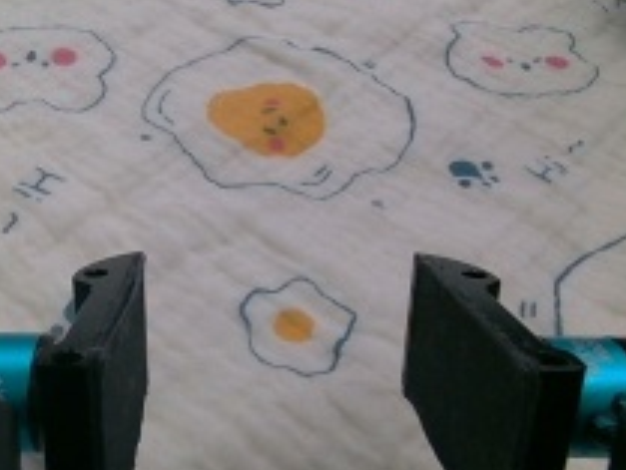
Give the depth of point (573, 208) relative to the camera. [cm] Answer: 20.6
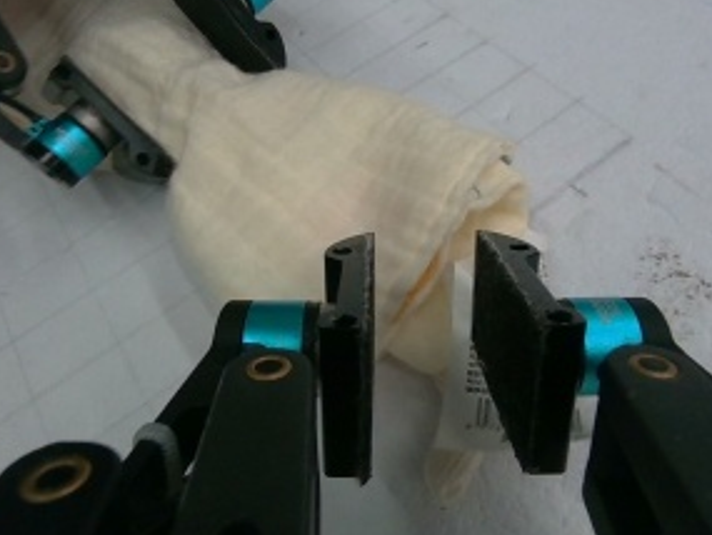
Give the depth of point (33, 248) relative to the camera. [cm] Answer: 16.1
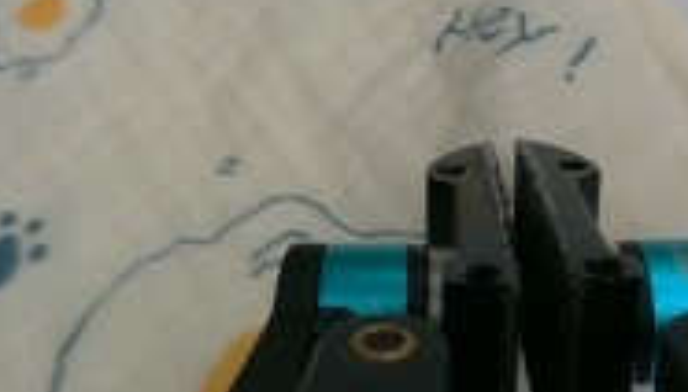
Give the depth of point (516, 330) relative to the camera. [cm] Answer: 7.5
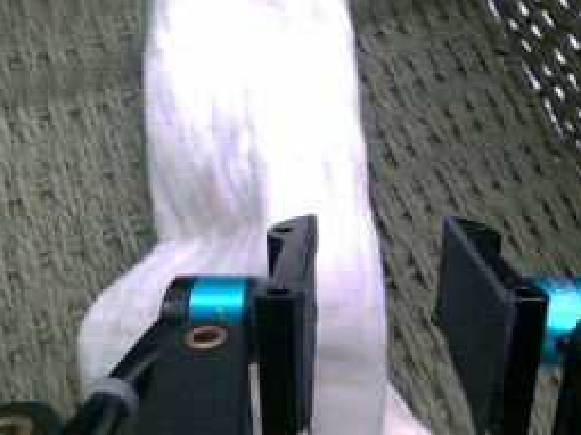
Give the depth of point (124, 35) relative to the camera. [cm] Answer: 19.8
